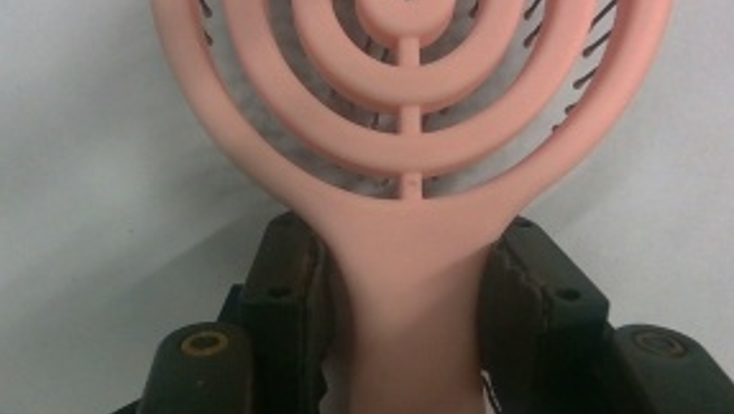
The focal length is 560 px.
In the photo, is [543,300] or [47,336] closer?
[543,300]

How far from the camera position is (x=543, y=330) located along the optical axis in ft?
0.21

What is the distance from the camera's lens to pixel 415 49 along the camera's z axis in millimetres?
75

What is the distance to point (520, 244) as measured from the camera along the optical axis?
0.258 feet

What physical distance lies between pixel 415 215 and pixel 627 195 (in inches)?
2.28

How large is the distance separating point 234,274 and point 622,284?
7.7 centimetres

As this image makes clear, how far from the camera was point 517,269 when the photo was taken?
0.240 feet

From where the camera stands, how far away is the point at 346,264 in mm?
77

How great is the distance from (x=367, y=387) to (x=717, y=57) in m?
0.10

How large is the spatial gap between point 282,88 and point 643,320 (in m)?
0.09

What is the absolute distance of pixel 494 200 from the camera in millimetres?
77

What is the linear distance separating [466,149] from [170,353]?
46 mm

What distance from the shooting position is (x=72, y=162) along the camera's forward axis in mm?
107

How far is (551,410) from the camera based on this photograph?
0.223ft

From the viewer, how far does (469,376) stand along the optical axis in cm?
7.8

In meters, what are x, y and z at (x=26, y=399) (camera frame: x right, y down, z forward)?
(-0.066, 0.037, 0.102)

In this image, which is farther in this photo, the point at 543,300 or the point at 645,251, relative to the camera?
the point at 645,251

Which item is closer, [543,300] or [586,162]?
[543,300]

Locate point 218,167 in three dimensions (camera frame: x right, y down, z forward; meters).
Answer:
(-0.029, -0.008, 0.109)

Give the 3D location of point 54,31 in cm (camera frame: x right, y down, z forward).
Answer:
(-6.2, -3.5, 10.9)
